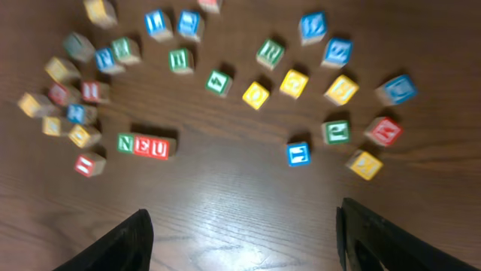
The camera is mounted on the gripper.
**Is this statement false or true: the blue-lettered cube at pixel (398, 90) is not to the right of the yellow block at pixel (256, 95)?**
false

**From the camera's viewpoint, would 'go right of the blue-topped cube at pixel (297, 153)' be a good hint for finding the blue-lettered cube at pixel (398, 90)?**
yes

